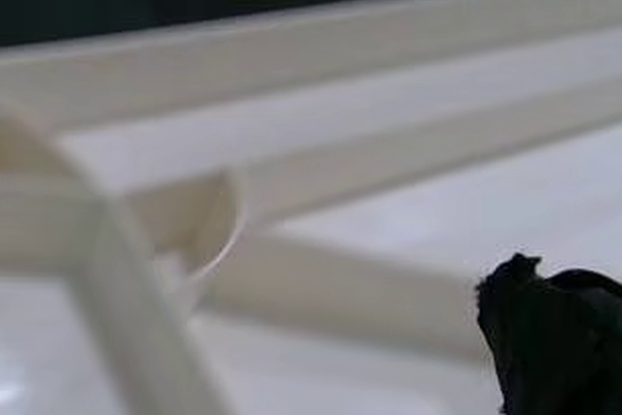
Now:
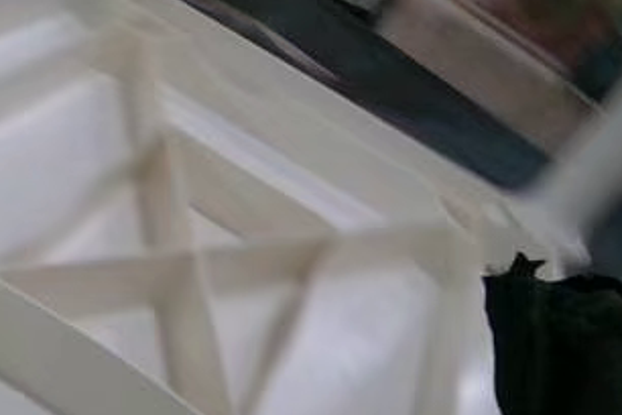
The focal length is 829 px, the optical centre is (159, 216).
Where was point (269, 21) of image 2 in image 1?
out of view
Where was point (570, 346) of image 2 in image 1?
on the gripper
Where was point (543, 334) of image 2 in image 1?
on the gripper
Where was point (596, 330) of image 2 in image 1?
on the gripper
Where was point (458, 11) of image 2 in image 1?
out of view
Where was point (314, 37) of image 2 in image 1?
out of view
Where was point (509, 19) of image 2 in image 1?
out of view
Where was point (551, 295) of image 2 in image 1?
on the gripper
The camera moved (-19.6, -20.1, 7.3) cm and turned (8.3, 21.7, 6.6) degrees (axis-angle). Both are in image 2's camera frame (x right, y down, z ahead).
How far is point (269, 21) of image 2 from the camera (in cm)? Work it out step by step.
Same point in image 1: out of view, so can't triangulate
Depth ≈ 67.6 cm
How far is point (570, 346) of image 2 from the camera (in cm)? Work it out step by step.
Same point in image 1: it moves with the camera, so can't triangulate
Depth ≈ 8.8 cm
